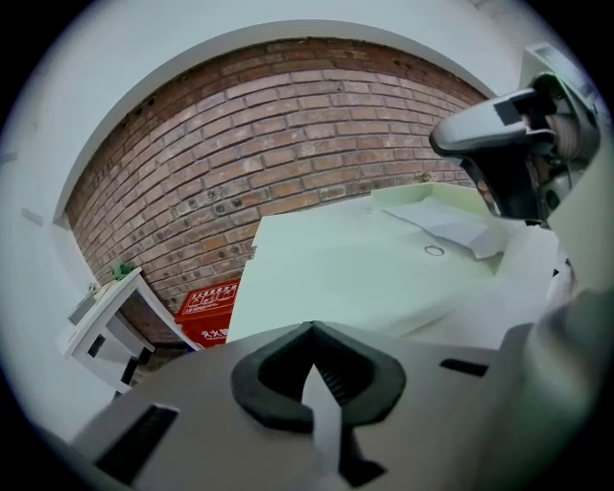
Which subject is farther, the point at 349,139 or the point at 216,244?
the point at 216,244

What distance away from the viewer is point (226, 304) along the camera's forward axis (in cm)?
49.3

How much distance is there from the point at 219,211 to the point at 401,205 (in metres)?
0.623

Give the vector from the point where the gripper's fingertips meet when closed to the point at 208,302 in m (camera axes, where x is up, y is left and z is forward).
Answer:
(-0.183, 0.432, 0.408)

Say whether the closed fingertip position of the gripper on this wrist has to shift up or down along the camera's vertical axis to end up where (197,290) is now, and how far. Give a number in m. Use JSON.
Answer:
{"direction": "down", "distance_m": 0.162}

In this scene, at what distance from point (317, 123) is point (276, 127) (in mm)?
145

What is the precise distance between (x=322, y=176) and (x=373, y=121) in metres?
0.322

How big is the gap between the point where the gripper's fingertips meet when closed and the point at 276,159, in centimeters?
52.3

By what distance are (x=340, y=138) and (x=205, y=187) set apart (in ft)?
1.761

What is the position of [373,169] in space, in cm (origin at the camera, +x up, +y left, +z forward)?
(32.0, -26.5, 52.5)

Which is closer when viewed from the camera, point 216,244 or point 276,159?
point 276,159

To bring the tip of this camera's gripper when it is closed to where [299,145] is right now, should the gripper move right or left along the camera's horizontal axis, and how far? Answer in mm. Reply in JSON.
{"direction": "left", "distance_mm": 41}

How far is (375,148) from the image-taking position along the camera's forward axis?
0.489m

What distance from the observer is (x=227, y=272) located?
2.014 ft

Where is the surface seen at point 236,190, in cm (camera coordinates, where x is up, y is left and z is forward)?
(21.0, 26.9, 48.4)

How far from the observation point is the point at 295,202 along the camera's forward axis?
0.540 metres

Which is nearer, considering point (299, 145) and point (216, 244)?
point (299, 145)

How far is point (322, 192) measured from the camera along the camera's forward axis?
53.9 cm

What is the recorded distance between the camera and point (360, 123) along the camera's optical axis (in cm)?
44.1

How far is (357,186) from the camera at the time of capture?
54.8 cm

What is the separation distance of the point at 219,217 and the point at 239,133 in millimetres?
320

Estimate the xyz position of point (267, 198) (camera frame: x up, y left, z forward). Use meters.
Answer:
(0.183, 0.157, 0.515)

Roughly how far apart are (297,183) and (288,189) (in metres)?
0.042

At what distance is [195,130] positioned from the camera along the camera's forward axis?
1.179 feet

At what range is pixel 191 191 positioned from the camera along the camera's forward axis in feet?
1.472
